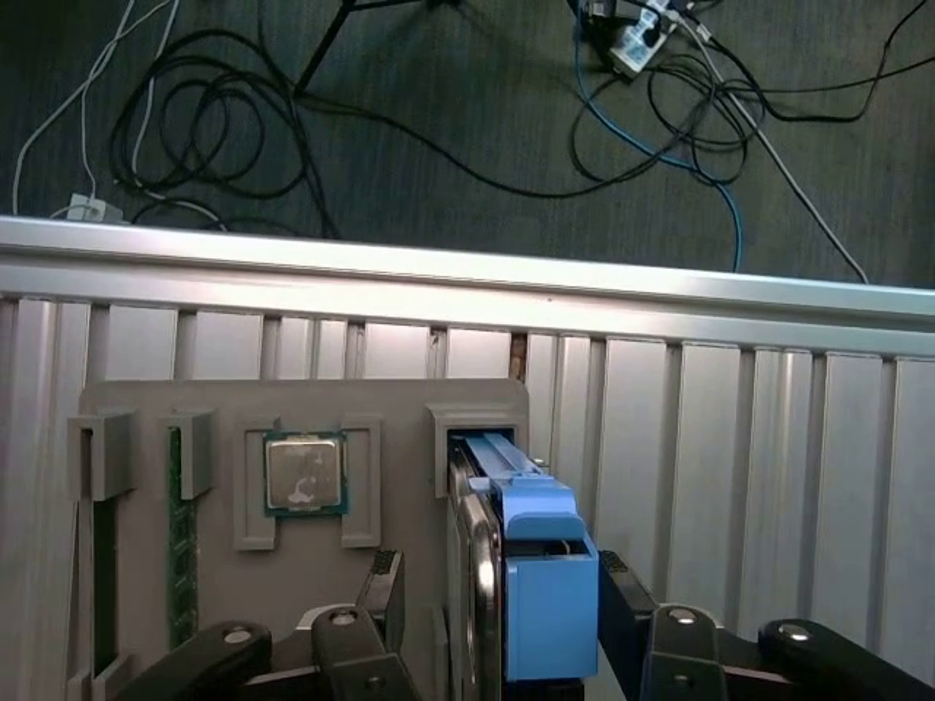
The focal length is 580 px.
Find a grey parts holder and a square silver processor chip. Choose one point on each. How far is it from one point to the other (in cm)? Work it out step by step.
Grey parts holder: pixel (268, 568), depth ~ 26.8 cm
Square silver processor chip: pixel (303, 460), depth ~ 25.8 cm
Gap in the image plane ~ 5.6 cm
Depth gap = 26.8 - 25.8 = 1.0 cm
Straight-line distance = sqrt(gap in the image plane**2 + depth gap**2) = sqrt(5.6**2 + 1.0**2) = 5.7 cm
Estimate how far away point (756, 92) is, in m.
1.159
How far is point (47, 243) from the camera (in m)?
0.268
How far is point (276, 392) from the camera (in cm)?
26.9
